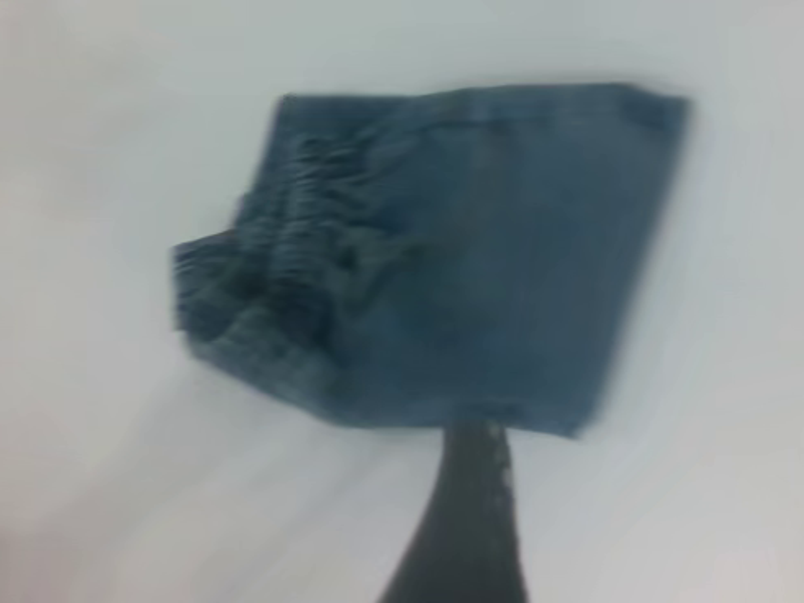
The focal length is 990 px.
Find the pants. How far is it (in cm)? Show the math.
Pixel: (483, 258)
Opposite edges: (420, 426), (435, 94)
Size in pixels = √((435 - 420)² + (426 - 94)²) = 332 px
Real size ≈ 20.8 cm
Distance = focal length × real size / size in pixels = 990 × 20.8 / 332 = 62.0 cm
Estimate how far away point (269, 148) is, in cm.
68.7
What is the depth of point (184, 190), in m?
0.713
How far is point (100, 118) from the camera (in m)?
0.768
